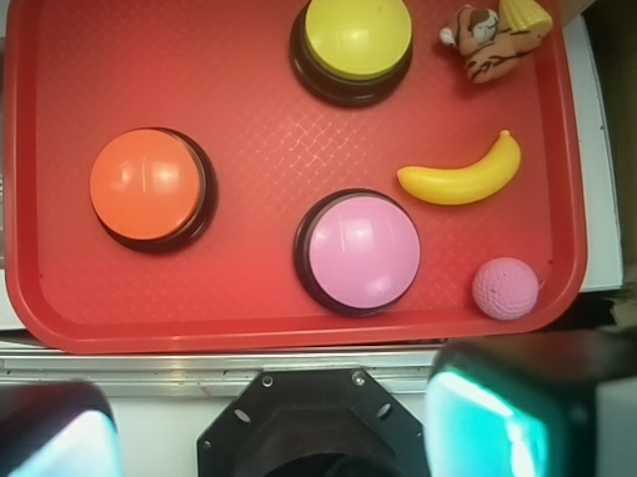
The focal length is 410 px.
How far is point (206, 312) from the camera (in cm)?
28.9
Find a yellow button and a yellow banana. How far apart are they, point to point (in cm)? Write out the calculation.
Yellow button: at (356, 18), depth ≈ 25.8 cm
Yellow banana: at (465, 185), depth ≈ 27.6 cm
Offset across the image ≈ 13.0 cm
Depth offset = 27.6 − 25.8 = 1.8 cm
Distance = √(offset across the image² + depth offset²) = √(13.0² + 1.8²) = 13.1 cm
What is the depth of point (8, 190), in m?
0.282
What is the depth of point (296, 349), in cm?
28.6
